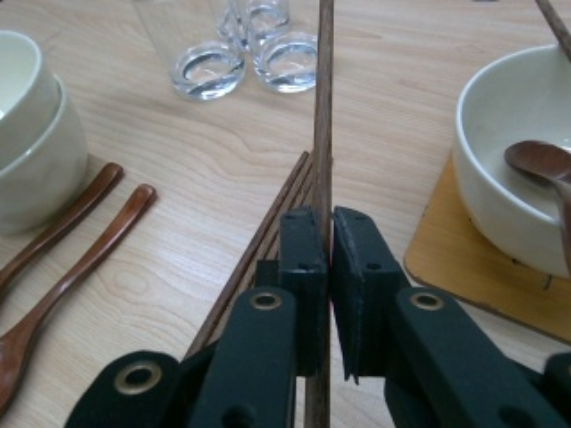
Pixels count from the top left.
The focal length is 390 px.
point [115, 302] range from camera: 22.3 cm.
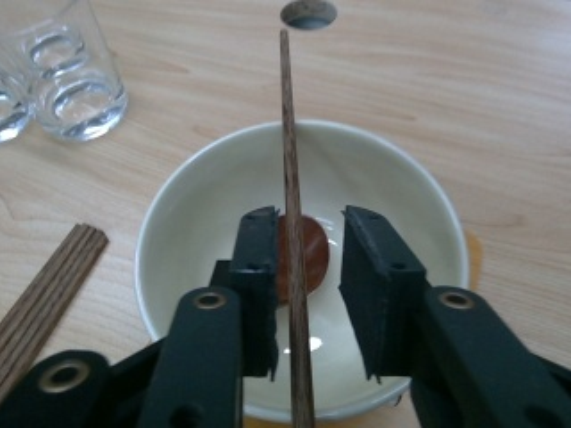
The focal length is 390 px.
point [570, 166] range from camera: 23.9 cm.
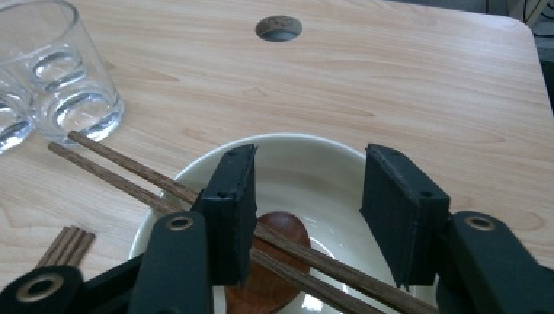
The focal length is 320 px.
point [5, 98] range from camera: 20.6 cm.
